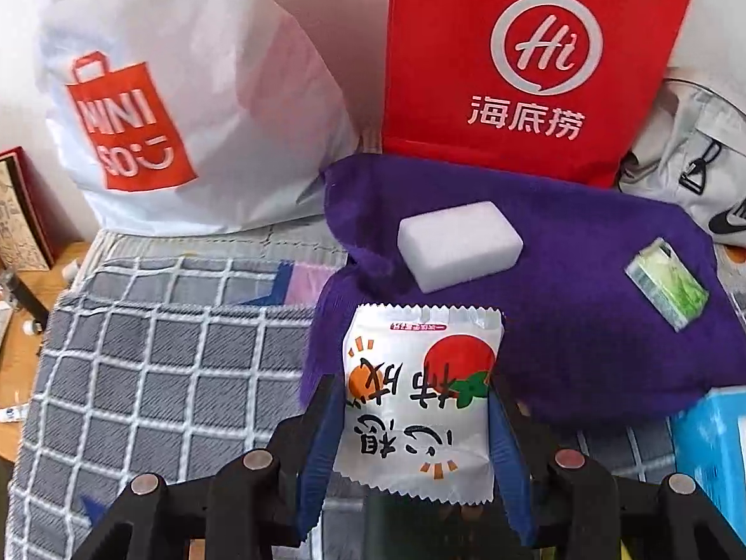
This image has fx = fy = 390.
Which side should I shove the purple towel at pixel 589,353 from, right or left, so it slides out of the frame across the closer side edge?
left

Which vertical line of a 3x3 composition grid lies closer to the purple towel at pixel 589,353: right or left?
right

